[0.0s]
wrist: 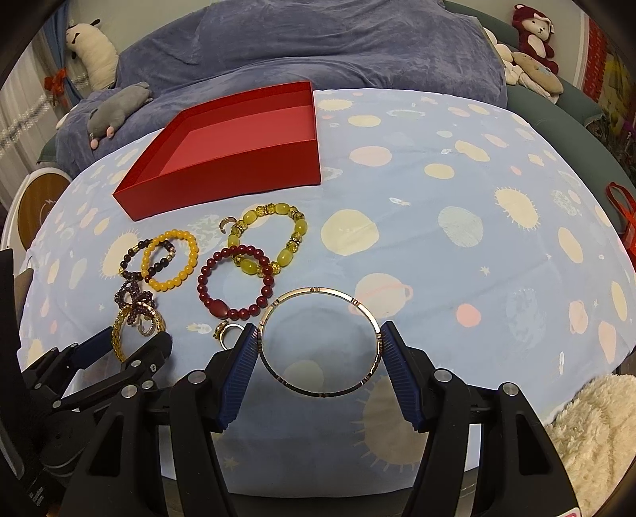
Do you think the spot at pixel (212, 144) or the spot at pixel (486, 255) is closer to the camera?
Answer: spot at pixel (486, 255)
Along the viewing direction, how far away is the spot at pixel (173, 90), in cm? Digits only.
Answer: 91.5
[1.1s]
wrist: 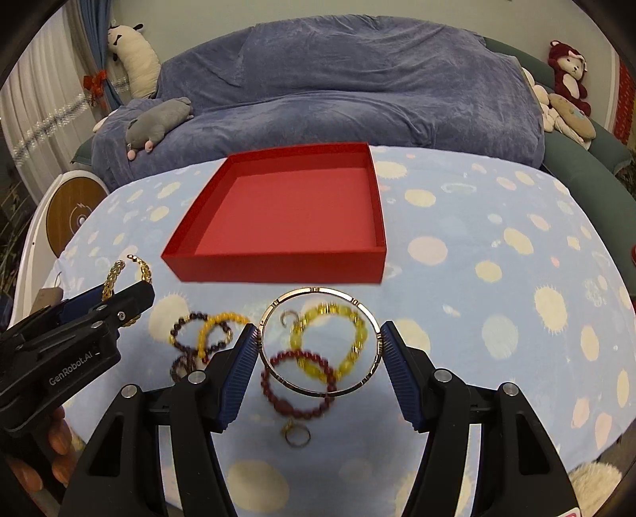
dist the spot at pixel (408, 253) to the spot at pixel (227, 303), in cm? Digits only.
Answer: 20.6
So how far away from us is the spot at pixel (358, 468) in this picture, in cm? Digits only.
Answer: 13.8
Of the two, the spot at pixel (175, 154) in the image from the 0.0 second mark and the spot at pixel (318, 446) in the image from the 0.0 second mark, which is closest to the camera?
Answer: spot at pixel (318, 446) in the image from the 0.0 second mark
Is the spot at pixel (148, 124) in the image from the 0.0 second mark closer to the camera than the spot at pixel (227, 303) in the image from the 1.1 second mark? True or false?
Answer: False.
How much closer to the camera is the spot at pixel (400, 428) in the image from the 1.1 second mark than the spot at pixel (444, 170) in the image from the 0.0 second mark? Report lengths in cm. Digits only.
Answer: 8.2
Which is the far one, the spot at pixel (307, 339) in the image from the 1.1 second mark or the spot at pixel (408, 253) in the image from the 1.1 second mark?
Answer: spot at pixel (408, 253) in the image from the 1.1 second mark
